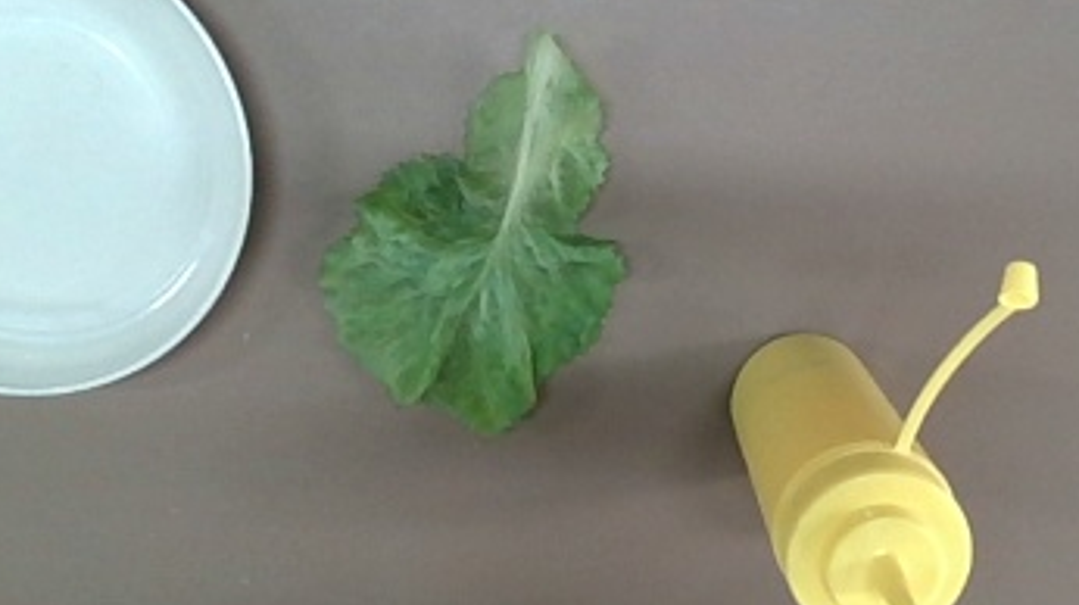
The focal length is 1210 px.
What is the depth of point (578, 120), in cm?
50.8
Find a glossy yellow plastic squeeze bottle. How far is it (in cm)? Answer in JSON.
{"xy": [868, 525], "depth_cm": 38.2}
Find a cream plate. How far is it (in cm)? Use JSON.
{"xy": [1, 145], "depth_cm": 50.3}
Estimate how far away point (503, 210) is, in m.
0.512
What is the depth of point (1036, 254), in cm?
54.1
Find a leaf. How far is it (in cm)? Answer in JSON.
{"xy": [466, 285], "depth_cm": 51.4}
